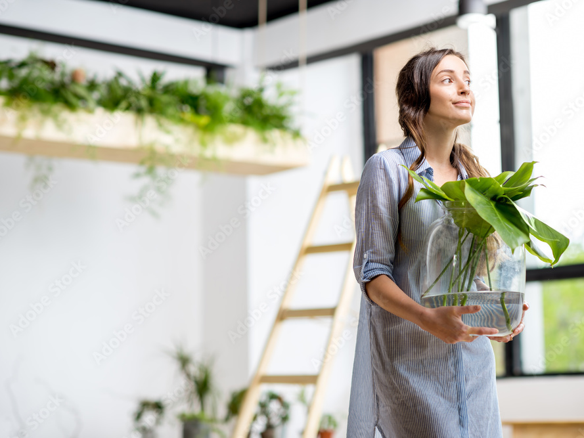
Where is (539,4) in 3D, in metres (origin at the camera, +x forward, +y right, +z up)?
(4.54, 1.54, 1.34)

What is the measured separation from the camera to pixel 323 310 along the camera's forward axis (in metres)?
3.46

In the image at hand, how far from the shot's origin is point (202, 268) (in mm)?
5470

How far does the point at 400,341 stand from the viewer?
1366 millimetres

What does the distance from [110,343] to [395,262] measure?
3.85 meters

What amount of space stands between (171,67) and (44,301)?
6.46 feet

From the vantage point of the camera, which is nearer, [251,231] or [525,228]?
[525,228]

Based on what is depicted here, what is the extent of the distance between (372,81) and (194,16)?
1388 mm

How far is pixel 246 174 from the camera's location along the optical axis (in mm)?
4213

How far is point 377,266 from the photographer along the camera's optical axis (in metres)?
1.35

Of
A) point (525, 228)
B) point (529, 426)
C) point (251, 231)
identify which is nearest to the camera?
point (525, 228)

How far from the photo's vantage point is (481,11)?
3.50 metres

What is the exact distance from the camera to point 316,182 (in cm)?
540

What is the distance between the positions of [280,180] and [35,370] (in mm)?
2089

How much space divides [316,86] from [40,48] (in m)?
1.96

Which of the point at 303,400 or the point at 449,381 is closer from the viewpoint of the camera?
the point at 449,381

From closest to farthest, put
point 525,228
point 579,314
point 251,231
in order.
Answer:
point 525,228 < point 579,314 < point 251,231

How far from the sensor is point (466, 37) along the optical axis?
174 inches

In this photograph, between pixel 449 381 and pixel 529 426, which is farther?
pixel 529 426

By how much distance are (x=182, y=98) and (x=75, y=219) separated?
1.61 m

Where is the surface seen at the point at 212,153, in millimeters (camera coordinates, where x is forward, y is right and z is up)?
(3677, -401, 332)

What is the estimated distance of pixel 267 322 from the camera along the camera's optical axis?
5.16 m

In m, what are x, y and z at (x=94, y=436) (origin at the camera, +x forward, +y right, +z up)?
(4.78, -1.29, -1.42)
